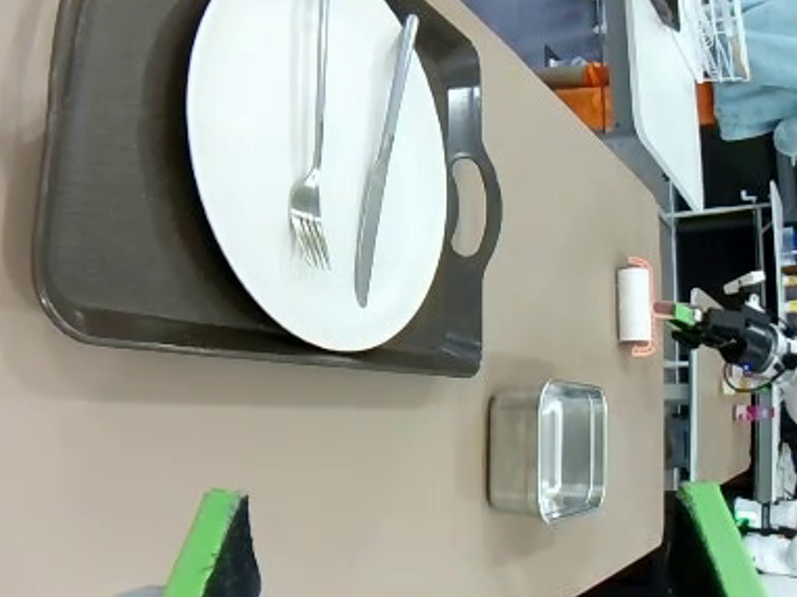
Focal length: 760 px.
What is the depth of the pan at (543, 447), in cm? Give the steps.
Actual span: about 12.2 cm
Opposite edges: (546, 383), (546, 522)
Span in the image = 522 - 383 = 139 px
Depth = focal length * actual span / span in the image = 760 * 12.2 / 139 = 66.7 cm
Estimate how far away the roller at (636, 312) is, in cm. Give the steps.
Actual span: about 14.4 cm
Opposite edges: (634, 257), (638, 355)
Span in the image = sqrt((638 - 634)^2 + (355 - 257)^2) = 98 px
Depth = focal length * actual span / span in the image = 760 * 14.4 / 98 = 111.7 cm
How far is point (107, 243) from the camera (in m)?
0.333
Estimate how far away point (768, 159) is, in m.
4.676
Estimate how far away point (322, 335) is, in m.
0.440
